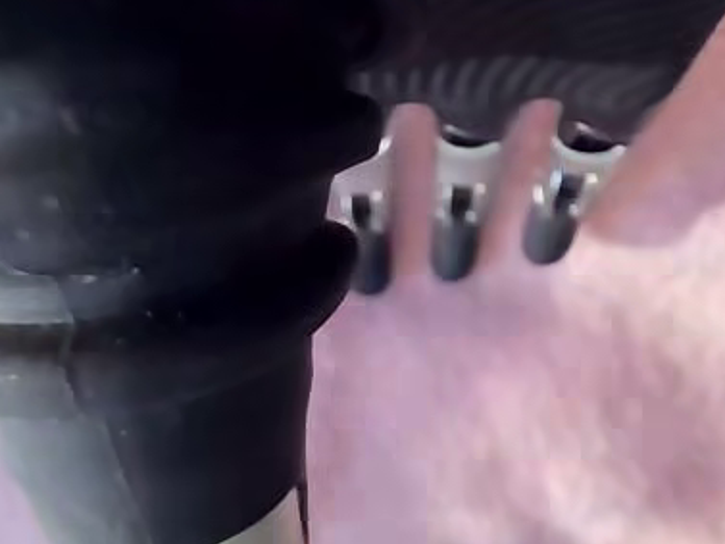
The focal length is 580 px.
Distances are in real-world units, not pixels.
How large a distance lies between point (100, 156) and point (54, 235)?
1.3 centimetres

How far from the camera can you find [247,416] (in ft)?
0.253

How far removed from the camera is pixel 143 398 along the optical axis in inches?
2.67

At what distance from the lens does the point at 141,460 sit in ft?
0.241

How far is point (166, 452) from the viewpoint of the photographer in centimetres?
7.4

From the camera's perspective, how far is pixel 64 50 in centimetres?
4.6

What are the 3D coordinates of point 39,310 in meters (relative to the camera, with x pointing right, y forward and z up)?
(-0.035, 0.066, -0.004)

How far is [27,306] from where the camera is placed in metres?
0.067

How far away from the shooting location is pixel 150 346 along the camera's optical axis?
2.50 inches

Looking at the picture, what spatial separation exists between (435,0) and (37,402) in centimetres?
6.9

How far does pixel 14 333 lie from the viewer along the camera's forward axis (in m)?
0.067

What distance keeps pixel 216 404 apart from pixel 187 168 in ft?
0.111

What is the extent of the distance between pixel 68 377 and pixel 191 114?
3.6cm

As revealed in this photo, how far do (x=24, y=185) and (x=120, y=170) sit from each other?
0.041 ft

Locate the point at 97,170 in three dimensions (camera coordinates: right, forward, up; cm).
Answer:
(-2.1, 4.9, 0.8)

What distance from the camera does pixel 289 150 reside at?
6.0cm

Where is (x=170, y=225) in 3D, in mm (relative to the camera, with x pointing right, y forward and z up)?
(-17, 55, 4)
